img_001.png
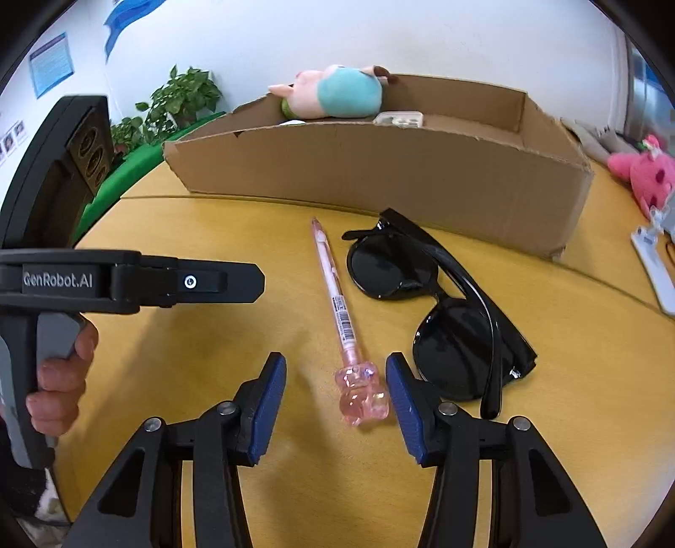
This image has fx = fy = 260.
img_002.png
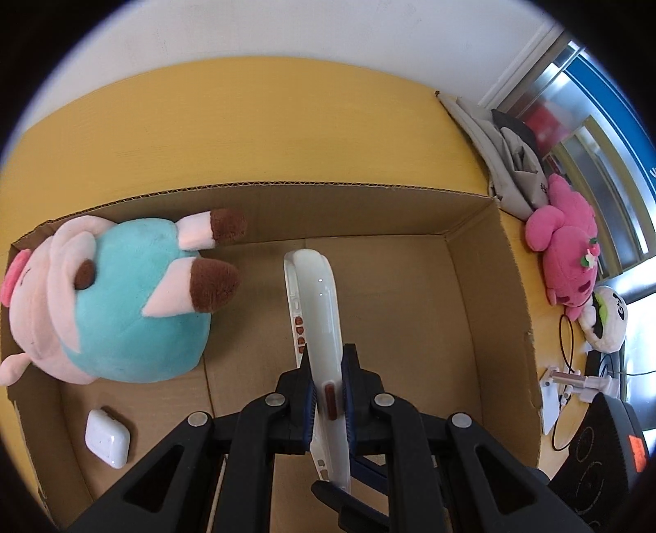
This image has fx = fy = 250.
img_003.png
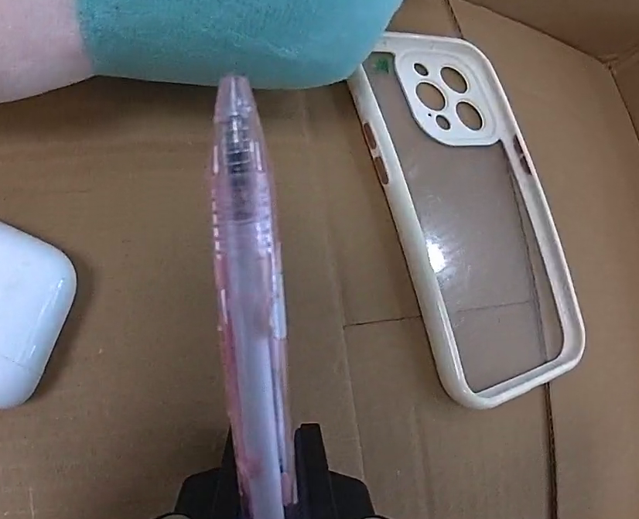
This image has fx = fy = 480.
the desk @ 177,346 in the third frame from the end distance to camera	16 cm
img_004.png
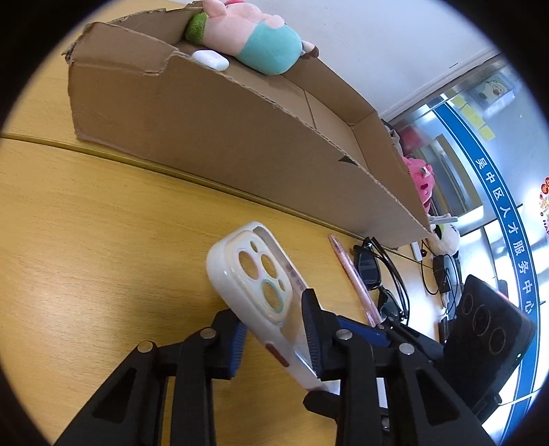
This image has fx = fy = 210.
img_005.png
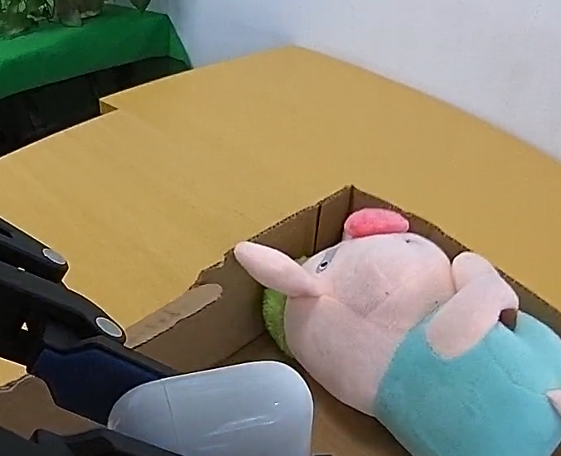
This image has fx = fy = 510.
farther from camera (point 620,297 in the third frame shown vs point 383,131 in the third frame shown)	Point 620,297 in the third frame shown
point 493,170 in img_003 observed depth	19 cm
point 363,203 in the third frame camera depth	16 cm
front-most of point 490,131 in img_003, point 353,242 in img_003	Point 353,242 in img_003
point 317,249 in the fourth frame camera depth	20 cm
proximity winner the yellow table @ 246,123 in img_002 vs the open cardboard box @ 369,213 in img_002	The open cardboard box
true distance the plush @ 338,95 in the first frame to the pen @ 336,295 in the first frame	36 cm
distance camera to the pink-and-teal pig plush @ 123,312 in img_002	8 cm
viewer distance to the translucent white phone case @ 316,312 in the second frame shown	9 cm
